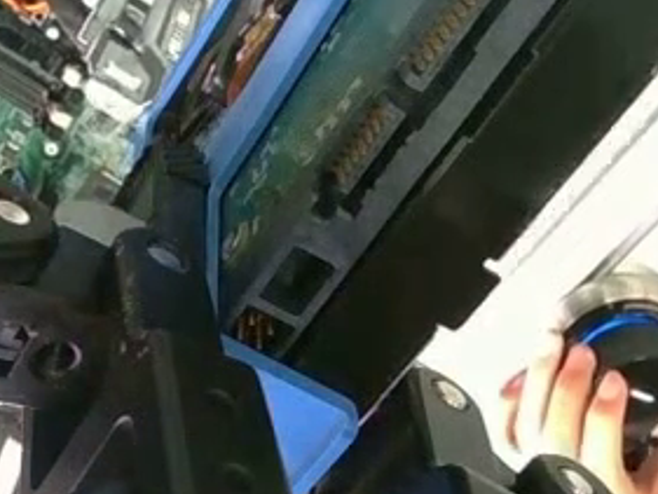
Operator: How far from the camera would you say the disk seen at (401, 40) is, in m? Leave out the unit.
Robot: 0.115
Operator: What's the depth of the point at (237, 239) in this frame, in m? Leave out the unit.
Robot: 0.134
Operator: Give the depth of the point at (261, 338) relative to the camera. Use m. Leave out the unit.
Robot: 0.126
